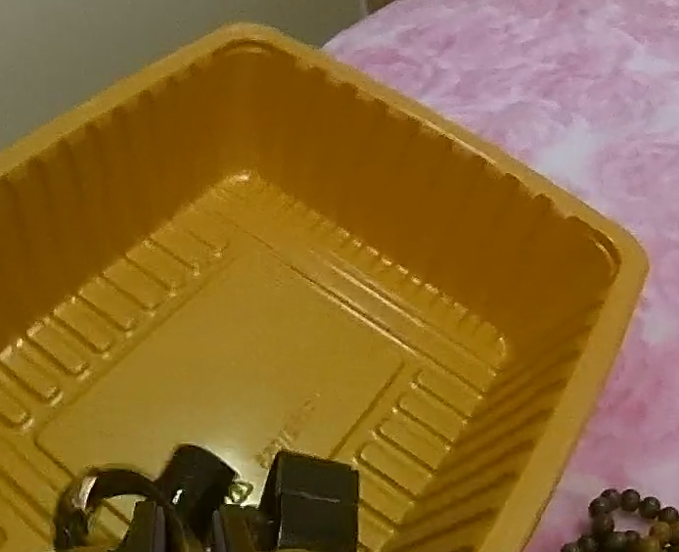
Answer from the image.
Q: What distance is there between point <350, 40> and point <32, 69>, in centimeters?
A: Roughly 90.3 cm
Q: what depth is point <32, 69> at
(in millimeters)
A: Roughly 1328 mm
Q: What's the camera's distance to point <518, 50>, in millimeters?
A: Roughly 637 mm
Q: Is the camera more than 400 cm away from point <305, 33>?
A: No
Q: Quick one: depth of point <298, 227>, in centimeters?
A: Roughly 32.2 cm
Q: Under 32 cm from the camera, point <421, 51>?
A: No
